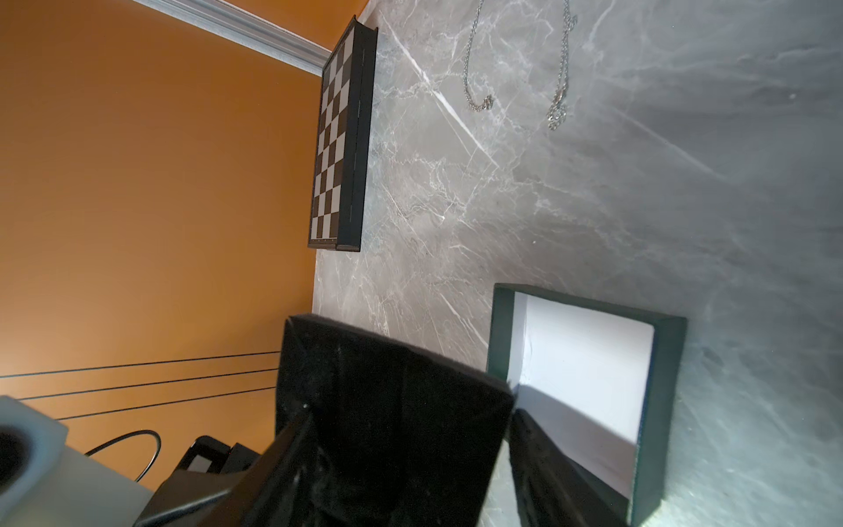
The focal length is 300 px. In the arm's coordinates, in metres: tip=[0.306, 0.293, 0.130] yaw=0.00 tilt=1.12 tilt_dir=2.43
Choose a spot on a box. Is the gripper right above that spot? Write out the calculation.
Box: pixel (586, 357)
Going straight down, the gripper lands at: (414, 425)
Gap right in the image ≈ -0.006 m, ignoring height (the point only appears right of the landing spot because of the viewpoint)
Gap up in the image ≈ 0.011 m
Image right, in the arm's axes = (cos(yaw), sin(yaw)) = (cos(0.00), sin(0.00)) = (1.000, 0.000)
Image up, in the arm's axes = (-sin(yaw), cos(yaw)) = (0.000, 1.000)
Move = gap right × image right + gap up × image up = -0.006 × (1.000, 0.000) + 0.011 × (0.000, 1.000) = (-0.006, 0.011) m
New position = tip + move = (0.306, 0.293) + (-0.006, 0.011) = (0.300, 0.304) m
Length of the move = √((-0.006)² + 0.011²) = 0.013 m
Lined up (within 0.02 m)? 0.013 < 0.02, so yes
